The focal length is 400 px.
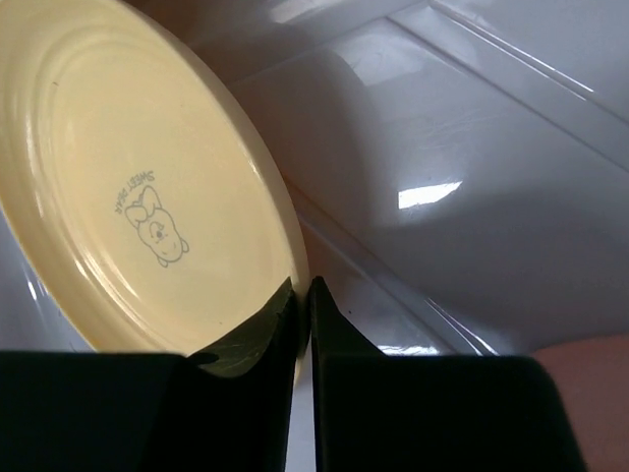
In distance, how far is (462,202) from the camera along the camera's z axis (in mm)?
122

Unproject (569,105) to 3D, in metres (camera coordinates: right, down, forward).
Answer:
(0.065, -0.034, 0.100)

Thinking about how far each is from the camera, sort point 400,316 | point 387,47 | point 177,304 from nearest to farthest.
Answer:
point 387,47 → point 400,316 → point 177,304

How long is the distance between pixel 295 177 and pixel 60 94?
11.7cm

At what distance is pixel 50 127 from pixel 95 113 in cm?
3.7

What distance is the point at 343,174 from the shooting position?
14.4 centimetres

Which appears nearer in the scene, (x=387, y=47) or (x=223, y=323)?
(x=387, y=47)

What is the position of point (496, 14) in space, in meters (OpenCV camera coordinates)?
(0.049, -0.059, 0.104)

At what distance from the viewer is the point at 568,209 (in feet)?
0.346

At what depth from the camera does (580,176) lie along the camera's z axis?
10.2 cm

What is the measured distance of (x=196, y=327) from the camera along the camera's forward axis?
0.200 metres

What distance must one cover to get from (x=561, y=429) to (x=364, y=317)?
0.125 meters

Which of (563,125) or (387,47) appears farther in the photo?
(387,47)

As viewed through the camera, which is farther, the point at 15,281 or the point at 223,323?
the point at 15,281

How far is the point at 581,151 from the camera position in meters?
0.101

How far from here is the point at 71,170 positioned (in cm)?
20.1

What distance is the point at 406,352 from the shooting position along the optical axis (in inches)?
5.85

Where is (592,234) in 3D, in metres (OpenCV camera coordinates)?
(0.074, 0.000, 0.104)

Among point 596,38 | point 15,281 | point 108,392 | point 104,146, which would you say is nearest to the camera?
point 108,392

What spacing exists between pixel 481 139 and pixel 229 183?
8.9cm

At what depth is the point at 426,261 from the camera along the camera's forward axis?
13.4 centimetres

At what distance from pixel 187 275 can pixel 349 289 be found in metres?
0.080

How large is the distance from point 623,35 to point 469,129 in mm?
40
